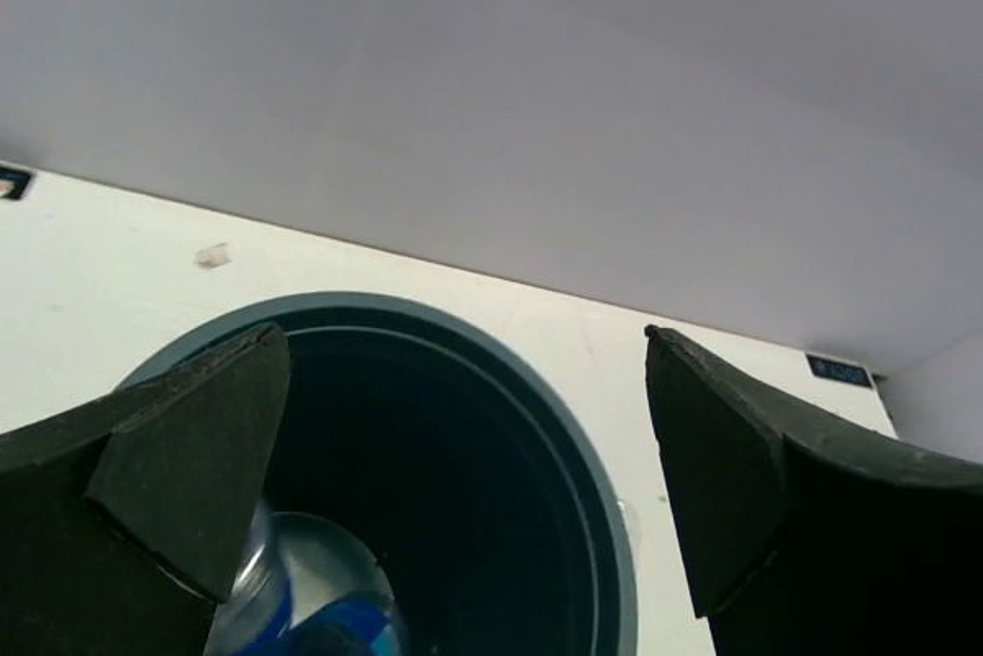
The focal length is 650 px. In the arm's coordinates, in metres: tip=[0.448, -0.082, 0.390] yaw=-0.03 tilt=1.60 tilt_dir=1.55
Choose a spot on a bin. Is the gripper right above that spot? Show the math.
Bin: at (585, 443)
Where the gripper would land: (233, 648)
Error right in the image ~ 0.114 m
Error up in the image ~ 0.054 m
Image right, in the arm's axes = (cos(yaw), sin(yaw)) = (cos(-0.03), sin(-0.03)) = (1.000, -0.030)
Image up, in the arm's axes = (-sin(yaw), cos(yaw)) = (0.030, 1.000)
Move = error right * image right + error up * image up = 0.114 * (1.000, -0.030) + 0.054 * (0.030, 1.000) = (0.116, 0.051) m
New position = tip + move = (0.448, -0.082) + (0.116, 0.051) = (0.564, -0.031) m
Length of the move = sqrt(0.116**2 + 0.051**2) = 0.127 m
Lined up (within 0.02 m)? 0.127 >= 0.02, so no
